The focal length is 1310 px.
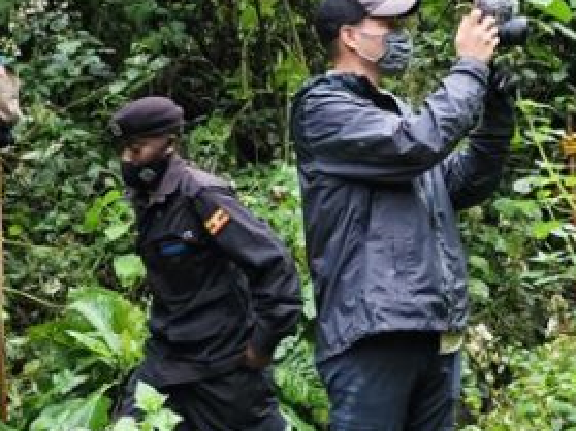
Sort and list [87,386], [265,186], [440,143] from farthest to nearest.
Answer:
[265,186] > [87,386] > [440,143]

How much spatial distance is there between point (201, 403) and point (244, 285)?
0.47 m

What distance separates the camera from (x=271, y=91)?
7.93m

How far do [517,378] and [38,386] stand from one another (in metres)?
2.12

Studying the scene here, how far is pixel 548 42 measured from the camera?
8.79 metres

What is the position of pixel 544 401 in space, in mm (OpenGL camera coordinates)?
(974, -705, -5007)

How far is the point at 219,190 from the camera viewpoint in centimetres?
495

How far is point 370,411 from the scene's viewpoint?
3.94 m

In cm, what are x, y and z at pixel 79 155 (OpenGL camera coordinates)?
(-124, 36, -782)

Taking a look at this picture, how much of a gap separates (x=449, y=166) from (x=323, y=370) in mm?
844

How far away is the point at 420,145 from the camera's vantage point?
3904mm

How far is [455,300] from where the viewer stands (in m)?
4.06

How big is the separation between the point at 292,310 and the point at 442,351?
2.82 feet

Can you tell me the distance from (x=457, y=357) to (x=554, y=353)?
5.40 ft

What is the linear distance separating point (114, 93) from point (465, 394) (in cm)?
315

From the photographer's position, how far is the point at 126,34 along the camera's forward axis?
858 cm

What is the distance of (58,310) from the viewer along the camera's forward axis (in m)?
6.86

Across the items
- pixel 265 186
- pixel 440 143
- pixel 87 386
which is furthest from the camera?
pixel 265 186

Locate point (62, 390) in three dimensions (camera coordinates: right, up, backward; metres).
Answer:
(-0.92, -0.72, -5.47)

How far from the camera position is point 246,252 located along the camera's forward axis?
15.7 feet

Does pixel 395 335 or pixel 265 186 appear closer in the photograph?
pixel 395 335

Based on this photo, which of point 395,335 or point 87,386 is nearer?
point 395,335
